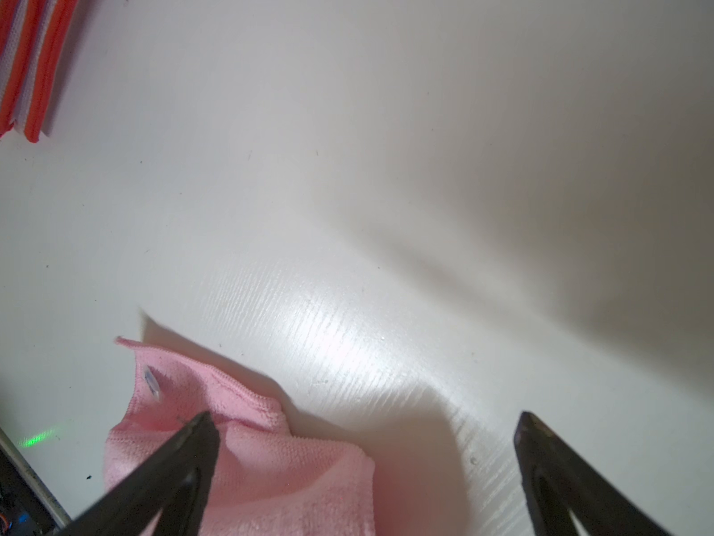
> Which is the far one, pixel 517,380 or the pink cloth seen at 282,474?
Farther: the pink cloth seen at 282,474
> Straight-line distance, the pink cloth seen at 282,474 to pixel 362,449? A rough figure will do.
Somewhere around 4 cm.
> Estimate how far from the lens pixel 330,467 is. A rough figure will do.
Roughly 15 cm.
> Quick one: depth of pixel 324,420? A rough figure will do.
The camera is 17 cm from pixel 324,420.
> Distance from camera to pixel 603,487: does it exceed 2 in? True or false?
true
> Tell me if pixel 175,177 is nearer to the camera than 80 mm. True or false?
false
